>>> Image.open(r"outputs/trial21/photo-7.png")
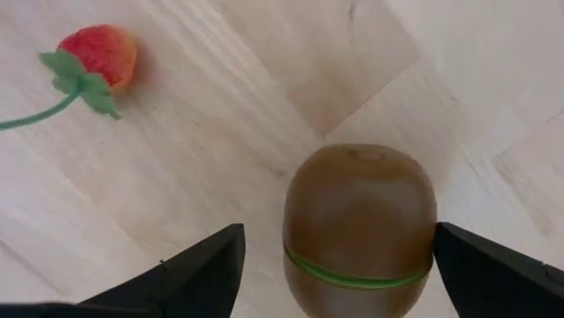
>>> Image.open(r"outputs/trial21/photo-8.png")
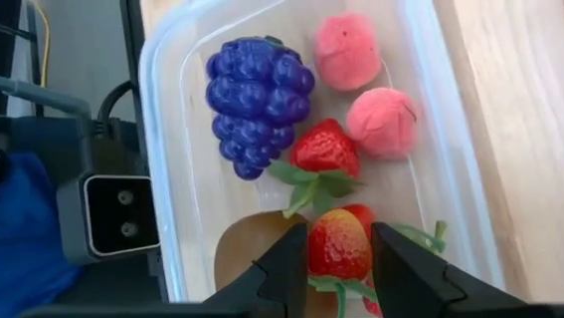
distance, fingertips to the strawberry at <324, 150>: 42 mm.
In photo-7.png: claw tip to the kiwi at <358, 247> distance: 8 mm.
